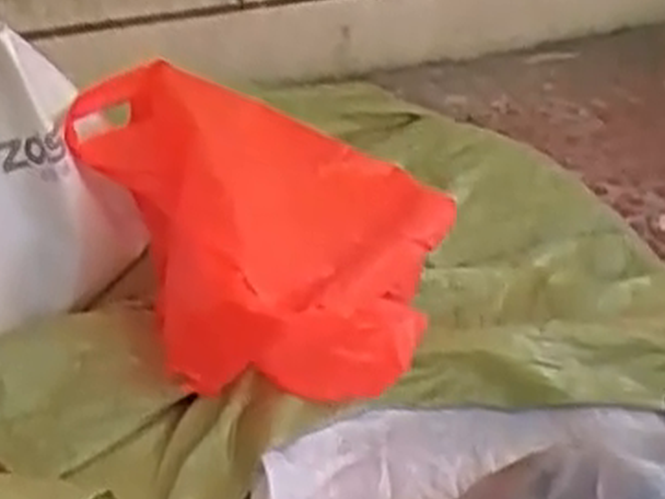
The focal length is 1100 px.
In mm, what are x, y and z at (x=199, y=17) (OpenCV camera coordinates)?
(-135, -236, 1110)

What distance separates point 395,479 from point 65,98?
16.39 inches

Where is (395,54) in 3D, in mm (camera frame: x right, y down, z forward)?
(70, -219, 1234)

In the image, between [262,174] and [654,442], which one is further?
[262,174]

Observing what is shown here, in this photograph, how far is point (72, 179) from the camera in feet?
3.036

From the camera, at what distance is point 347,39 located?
1177 mm

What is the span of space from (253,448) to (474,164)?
400 mm

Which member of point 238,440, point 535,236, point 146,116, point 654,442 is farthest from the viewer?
point 535,236

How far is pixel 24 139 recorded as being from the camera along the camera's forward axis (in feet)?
2.967

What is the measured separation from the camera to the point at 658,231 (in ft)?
3.835

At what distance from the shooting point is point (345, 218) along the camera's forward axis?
919mm

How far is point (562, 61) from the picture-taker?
4.013 ft

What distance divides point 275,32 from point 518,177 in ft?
0.956

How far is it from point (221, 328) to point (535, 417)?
0.975 feet

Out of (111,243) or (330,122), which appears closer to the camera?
(111,243)

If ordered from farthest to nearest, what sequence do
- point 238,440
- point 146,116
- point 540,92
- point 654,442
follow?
point 540,92 → point 146,116 → point 238,440 → point 654,442

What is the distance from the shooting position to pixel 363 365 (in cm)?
86.2

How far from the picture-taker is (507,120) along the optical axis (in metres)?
1.283

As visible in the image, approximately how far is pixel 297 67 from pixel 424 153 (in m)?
0.169

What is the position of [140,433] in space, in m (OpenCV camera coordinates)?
(-0.157, 0.151, 0.895)

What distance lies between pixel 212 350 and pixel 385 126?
1.419ft

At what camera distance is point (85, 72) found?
43.37 inches

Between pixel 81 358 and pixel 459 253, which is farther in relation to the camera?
pixel 459 253
